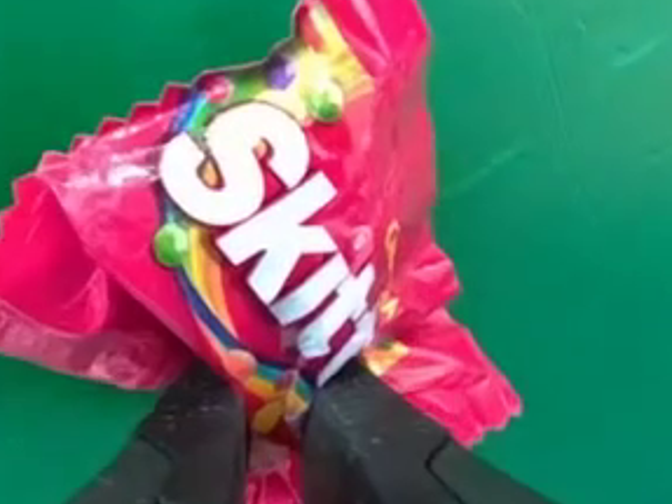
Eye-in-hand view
nearer item, pixel (x=165, y=341) vs pixel (x=120, y=460) - Pixel (x=120, y=460)
pixel (x=216, y=155)–pixel (x=364, y=205) distance - 1.9 cm
d(pixel (x=120, y=460), pixel (x=242, y=404)) - 2.0 cm
sensor-to-pixel (x=216, y=155) distance - 8.8 cm
pixel (x=293, y=296) to pixel (x=165, y=341) straight line - 1.9 cm
